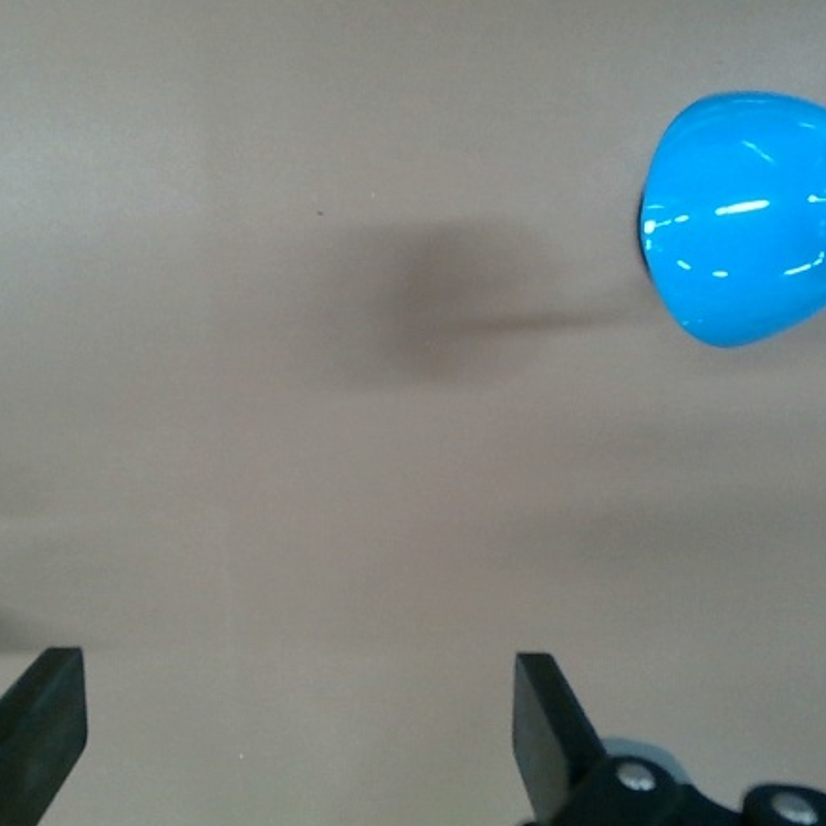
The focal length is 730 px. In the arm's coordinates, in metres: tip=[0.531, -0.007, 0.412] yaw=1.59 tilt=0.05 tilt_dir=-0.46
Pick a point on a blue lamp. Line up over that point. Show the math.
Blue lamp: at (772, 199)
Going straight down, the gripper lands at: (348, 391)
Offset right in the picture ≈ 0.182 m
Offset up in the picture ≈ 0.117 m
Picture right, in the arm's axes = (cos(yaw), sin(yaw)) = (cos(1.59), sin(1.59)) = (-0.019, 1.000)
Picture up, in the arm's axes = (-sin(yaw), cos(yaw)) = (-1.000, -0.019)
Move = offset right × picture right + offset up × picture up = 0.182 × (-0.019, 1.000) + 0.117 × (-1.000, -0.019) = (-0.120, 0.180) m
New position = tip + move = (0.531, -0.007) + (-0.120, 0.180) = (0.411, 0.173) m
Length of the move = √((-0.120)² + 0.180²) = 0.216 m
Lined up to begin with (within 0.02 m)? 0.216 ≥ 0.02, so no
